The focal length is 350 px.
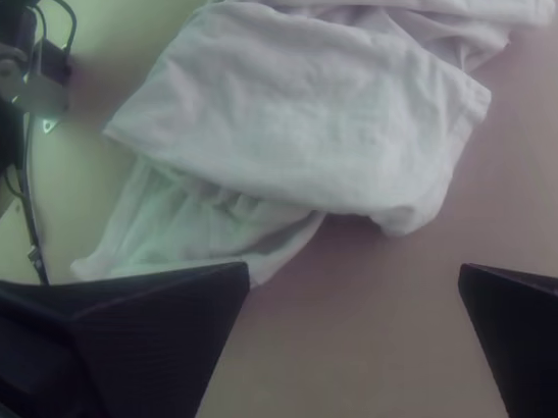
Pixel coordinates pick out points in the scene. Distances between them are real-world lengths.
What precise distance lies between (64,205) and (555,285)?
0.402 m

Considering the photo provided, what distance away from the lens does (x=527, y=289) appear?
63mm

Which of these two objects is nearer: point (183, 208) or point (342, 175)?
point (342, 175)

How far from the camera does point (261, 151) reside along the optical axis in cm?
17.6

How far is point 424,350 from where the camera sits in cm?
21.9

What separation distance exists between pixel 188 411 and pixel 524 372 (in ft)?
0.280

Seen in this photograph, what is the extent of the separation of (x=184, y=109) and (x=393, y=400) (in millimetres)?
238

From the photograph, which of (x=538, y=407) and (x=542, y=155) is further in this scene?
(x=542, y=155)

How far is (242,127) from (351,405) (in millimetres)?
208

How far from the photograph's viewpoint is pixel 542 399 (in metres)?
0.054

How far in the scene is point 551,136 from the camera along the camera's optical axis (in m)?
0.203

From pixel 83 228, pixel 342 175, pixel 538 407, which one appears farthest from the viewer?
pixel 83 228

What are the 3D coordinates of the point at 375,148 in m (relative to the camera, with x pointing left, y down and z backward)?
(-0.049, -0.031, -0.171)

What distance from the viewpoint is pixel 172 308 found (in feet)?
0.245

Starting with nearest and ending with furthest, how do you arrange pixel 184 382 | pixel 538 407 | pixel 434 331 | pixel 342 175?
pixel 538 407
pixel 184 382
pixel 342 175
pixel 434 331

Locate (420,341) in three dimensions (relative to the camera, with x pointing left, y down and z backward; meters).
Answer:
(-0.095, 0.096, -0.220)

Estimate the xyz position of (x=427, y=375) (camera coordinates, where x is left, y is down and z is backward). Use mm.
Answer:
(-100, 123, -216)

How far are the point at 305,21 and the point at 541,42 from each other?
21.4cm

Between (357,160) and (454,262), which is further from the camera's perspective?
(454,262)

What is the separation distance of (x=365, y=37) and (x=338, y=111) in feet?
0.150

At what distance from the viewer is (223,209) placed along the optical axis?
0.696 feet

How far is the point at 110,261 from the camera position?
0.266 m

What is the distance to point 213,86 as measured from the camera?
0.182 metres
